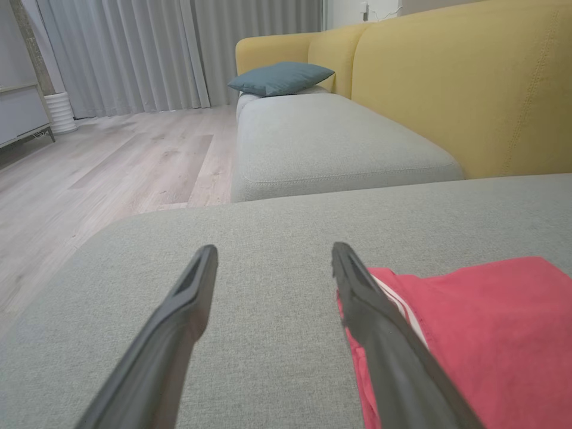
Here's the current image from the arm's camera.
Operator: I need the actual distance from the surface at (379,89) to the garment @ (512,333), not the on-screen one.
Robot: 122.0 centimeters
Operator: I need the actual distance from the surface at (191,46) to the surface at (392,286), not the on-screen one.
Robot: 374.4 centimeters
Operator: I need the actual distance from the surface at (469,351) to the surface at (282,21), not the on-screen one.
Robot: 379.4 centimeters
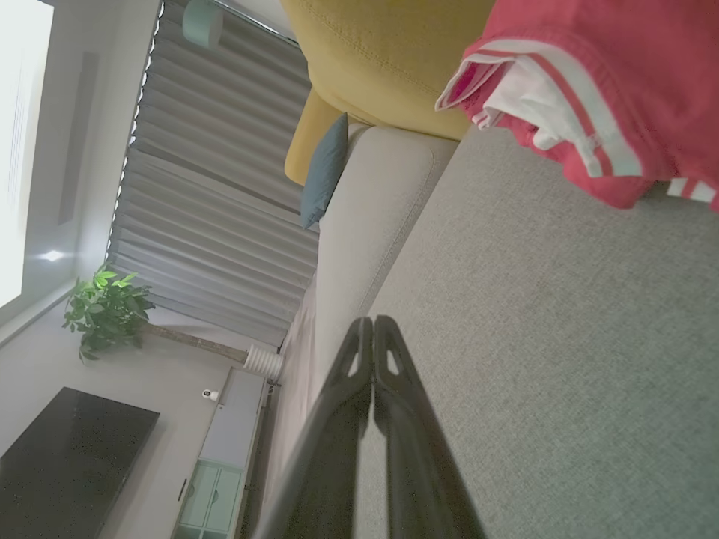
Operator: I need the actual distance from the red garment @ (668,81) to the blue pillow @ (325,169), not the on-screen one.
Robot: 168.3 centimeters
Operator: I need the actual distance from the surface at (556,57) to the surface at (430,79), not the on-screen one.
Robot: 41.4 centimeters
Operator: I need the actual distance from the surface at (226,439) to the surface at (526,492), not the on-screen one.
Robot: 287.4 centimeters
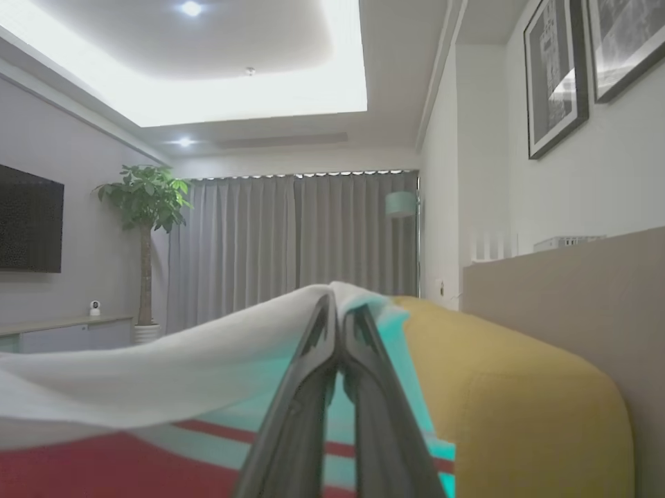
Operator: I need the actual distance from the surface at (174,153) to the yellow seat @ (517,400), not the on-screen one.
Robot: 462.6 centimeters
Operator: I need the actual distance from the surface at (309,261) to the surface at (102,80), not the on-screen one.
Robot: 251.5 centimeters
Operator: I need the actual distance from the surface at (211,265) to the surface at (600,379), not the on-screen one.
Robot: 409.1 centimeters
